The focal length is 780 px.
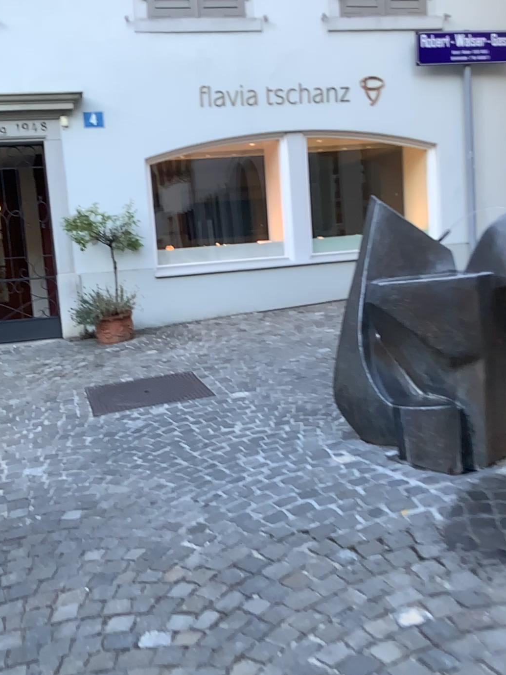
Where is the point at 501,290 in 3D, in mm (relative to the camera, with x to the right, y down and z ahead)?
(1063, -203, 3380)

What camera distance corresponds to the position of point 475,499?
9.77 ft

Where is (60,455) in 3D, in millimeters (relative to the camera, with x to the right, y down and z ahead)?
(-1060, 650, 4255)

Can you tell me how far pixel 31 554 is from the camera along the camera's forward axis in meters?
3.10

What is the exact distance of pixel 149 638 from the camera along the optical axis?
2.40m

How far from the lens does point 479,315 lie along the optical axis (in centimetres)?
331

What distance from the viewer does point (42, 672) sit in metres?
2.31

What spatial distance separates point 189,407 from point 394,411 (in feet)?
5.65

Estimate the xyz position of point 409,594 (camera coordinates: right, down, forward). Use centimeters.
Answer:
(49, 80, 245)

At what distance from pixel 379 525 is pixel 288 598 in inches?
21.8

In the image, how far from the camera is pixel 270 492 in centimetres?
340

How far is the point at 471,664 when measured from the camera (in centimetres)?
209

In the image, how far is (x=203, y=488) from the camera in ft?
11.7

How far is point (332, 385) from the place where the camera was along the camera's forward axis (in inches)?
155
